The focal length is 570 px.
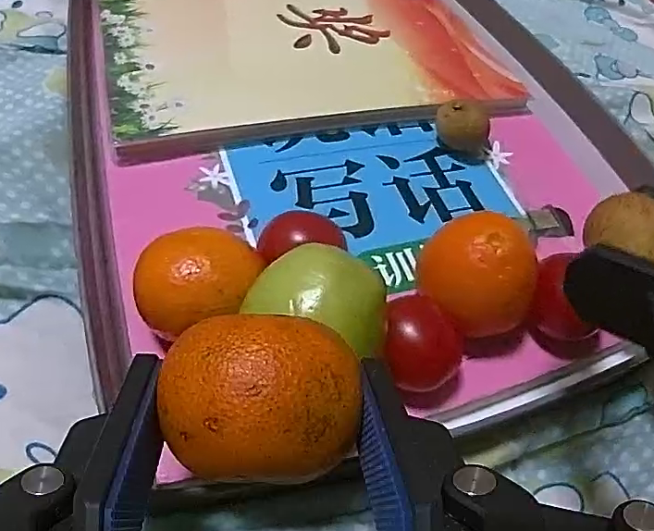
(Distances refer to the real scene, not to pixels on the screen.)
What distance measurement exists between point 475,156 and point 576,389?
127 mm

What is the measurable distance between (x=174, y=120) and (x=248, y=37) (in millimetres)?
75

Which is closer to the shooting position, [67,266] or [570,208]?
[67,266]

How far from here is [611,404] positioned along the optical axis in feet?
0.56

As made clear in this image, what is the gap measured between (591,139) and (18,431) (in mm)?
264

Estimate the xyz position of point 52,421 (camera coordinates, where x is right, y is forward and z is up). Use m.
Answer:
(-0.078, 0.148, -0.047)

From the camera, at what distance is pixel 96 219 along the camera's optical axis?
0.613ft

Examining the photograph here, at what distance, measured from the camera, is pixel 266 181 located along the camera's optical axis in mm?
219

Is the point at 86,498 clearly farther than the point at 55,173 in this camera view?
No

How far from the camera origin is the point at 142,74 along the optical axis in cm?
23.5

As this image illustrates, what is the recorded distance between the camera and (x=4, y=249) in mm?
166

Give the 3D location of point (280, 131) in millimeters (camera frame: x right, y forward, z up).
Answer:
(-19, 233, 56)

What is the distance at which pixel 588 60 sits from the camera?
0.32m

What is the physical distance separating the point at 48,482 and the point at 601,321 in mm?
113

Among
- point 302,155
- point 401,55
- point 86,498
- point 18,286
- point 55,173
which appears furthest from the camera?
point 401,55

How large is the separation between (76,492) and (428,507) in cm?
5.2

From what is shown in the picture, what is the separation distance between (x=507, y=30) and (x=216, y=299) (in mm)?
238

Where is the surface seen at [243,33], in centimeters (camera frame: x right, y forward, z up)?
(-4.0, 26.6, 11.5)

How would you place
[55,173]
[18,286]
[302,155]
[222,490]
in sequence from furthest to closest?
[302,155]
[55,173]
[18,286]
[222,490]

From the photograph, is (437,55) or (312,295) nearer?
(312,295)

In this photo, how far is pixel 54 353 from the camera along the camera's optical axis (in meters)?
0.16

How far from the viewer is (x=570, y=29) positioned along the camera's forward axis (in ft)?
1.20

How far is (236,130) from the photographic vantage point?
224 mm
